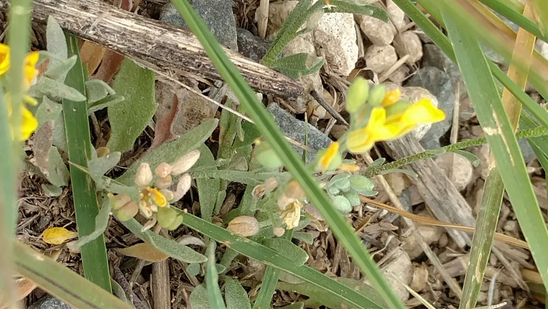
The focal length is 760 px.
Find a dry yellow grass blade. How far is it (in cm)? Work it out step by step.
Pixel: (441, 223)
Endpoints: (359, 198), (529, 248)
Apparent size = √((529 − 359)² + (248 − 198)²) = 177 px
True size ≈ 4.1 cm
Depth = focal length × true size ÷ apparent size = 760 × 4.1 ÷ 177 = 17.6 cm
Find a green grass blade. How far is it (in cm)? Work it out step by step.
Pixel: (80, 177)
Endpoints: (67, 34), (97, 285)
Apparent size = √((97 − 67)² + (285 − 34)²) = 253 px
True size ≈ 4.5 cm
Depth = focal length × true size ÷ apparent size = 760 × 4.5 ÷ 253 = 13.5 cm
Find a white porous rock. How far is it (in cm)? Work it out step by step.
Pixel: (337, 41)
Endpoints: (331, 13), (346, 75)
Apparent size = √((346 − 331)² + (75 − 13)²) = 64 px
True size ≈ 1.5 cm
Depth = focal length × true size ÷ apparent size = 760 × 1.5 ÷ 64 = 17.8 cm
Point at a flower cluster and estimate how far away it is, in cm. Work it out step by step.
Pixel: (376, 120)
Endpoints: (318, 153), (426, 98)
Apparent size = √((426 − 318)² + (153 − 98)²) = 121 px
True size ≈ 1.9 cm
Depth = focal length × true size ÷ apparent size = 760 × 1.9 ÷ 121 = 11.9 cm
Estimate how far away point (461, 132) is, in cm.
19.1
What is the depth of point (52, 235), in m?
0.14
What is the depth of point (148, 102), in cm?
14.0
